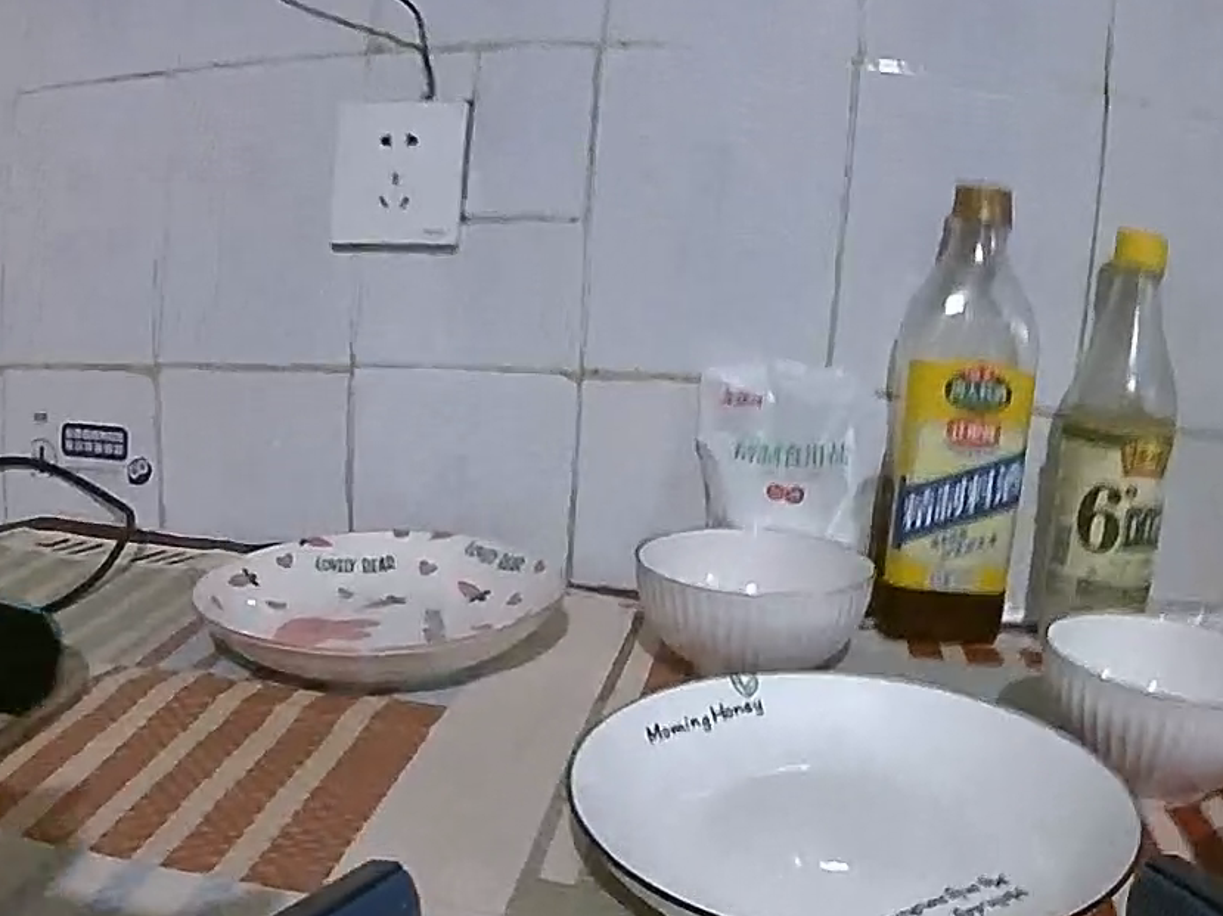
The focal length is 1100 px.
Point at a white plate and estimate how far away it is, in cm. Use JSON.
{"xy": [815, 820], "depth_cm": 42.0}
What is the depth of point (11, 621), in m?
0.157
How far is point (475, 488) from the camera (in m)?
0.686
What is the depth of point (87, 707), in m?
0.448
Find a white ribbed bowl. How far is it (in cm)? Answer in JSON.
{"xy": [1183, 707], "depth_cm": 41.1}
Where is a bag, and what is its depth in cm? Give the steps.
Position in the image: (782, 455)
Opposite edges: (698, 437), (873, 462)
Size in pixels = √((873 − 698)² + (462 − 437)²) = 177 px
Real size ≈ 10.7 cm
Distance from the camera = focal length × real size / size in pixels = 1100 × 10.7 / 177 = 66.5 cm
